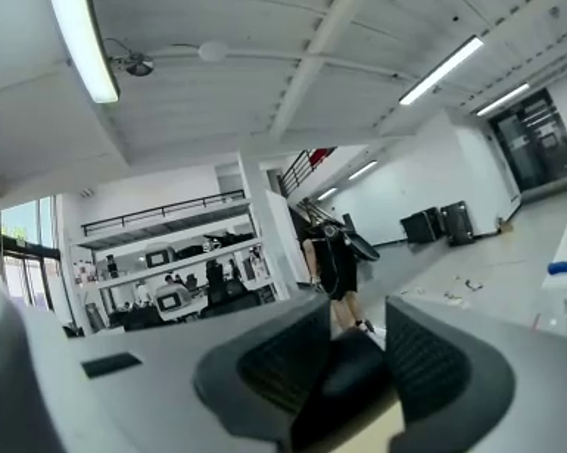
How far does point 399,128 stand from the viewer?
3.752 m

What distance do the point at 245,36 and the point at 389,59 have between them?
1610 millimetres

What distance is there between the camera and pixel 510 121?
292.9cm

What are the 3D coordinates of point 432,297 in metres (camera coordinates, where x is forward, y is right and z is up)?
(2.344, 1.775, -0.980)

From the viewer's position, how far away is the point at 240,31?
54.71 inches

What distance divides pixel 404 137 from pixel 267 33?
3580 millimetres

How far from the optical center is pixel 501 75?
2.112 m

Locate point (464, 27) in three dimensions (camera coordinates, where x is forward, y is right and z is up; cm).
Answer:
(124.6, 180.1, 217.4)

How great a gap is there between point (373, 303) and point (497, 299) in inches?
70.46

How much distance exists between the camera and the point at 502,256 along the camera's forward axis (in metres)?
2.130

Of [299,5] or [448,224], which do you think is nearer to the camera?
[299,5]

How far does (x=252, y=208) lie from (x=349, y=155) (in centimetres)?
276.6

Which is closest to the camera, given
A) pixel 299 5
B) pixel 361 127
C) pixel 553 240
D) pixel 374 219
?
pixel 299 5

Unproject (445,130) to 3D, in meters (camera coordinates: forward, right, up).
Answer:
(3.201, 3.032, 1.832)

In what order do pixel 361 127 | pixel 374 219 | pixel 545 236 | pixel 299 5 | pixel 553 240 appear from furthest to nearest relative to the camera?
1. pixel 374 219
2. pixel 361 127
3. pixel 545 236
4. pixel 553 240
5. pixel 299 5

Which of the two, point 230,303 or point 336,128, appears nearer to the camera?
point 230,303

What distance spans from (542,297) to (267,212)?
309.2 cm

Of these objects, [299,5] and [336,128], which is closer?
[299,5]

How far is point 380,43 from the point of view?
1611 mm

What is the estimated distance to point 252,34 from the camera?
1433 millimetres

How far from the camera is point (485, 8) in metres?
0.928

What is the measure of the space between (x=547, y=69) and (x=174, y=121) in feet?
20.905

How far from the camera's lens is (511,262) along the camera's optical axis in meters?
1.865
